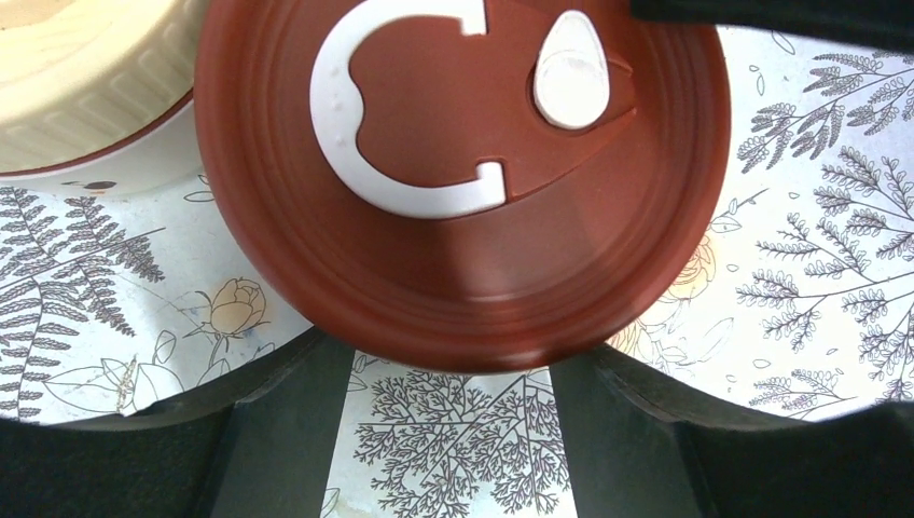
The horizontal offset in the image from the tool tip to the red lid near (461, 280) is 0.3 cm to the right.
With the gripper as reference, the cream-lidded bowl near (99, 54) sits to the left.
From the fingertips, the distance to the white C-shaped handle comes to 6.5 cm.
